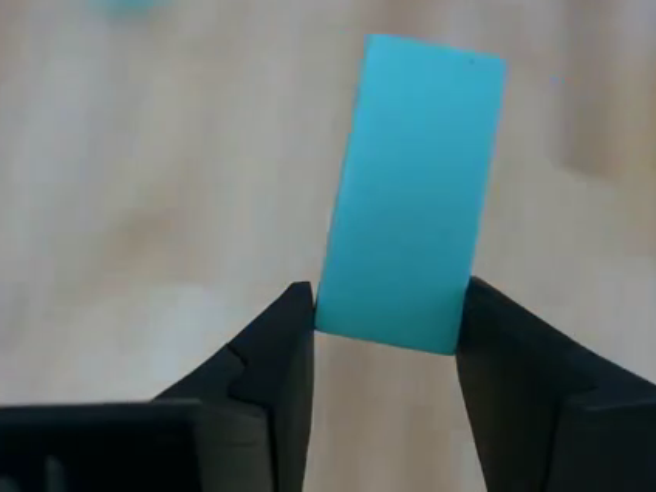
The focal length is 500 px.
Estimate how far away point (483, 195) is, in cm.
9.8
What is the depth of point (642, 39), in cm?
35.3
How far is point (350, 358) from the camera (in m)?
0.281
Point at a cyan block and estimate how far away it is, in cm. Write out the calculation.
Location: (421, 141)
Edges: (382, 343), (440, 47)
Size in pixels = √((440 − 382)² + (343 − 47)²) = 302 px
Physical size ≈ 6.0 cm
Depth = focal length × physical size / size in pixels = 500 × 6.0 / 302 = 9.9 cm
